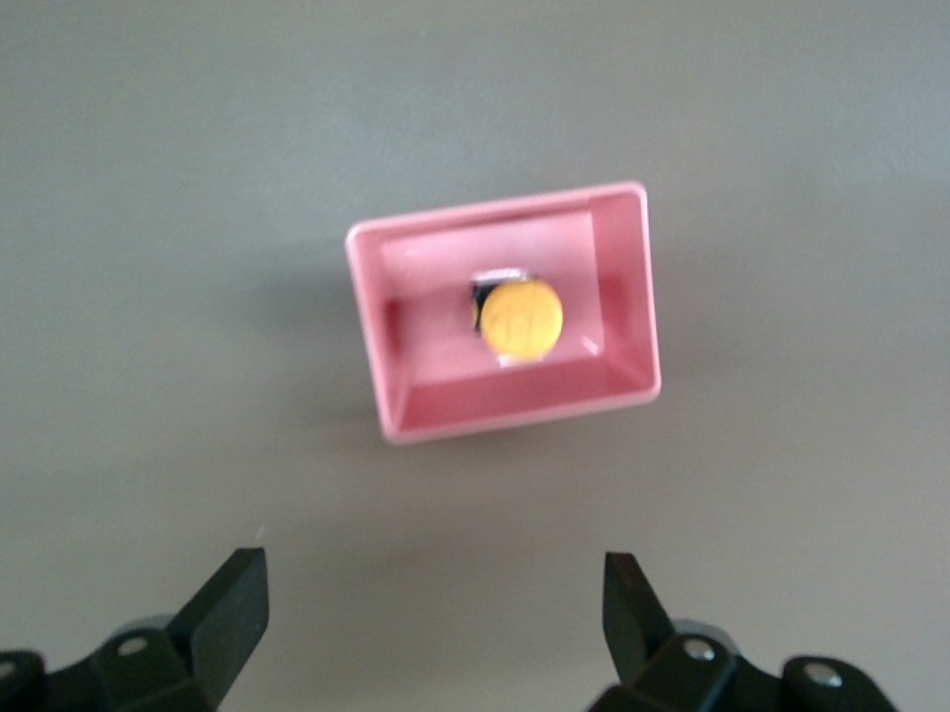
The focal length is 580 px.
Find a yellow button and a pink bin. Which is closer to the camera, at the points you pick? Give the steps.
Yellow button: at (523, 315), depth ≈ 27.0 cm
Pink bin: at (440, 381), depth ≈ 35.6 cm
Depths: 27.0 < 35.6
Answer: yellow button
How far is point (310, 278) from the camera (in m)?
0.337
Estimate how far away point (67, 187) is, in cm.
31.5
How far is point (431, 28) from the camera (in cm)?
31.5
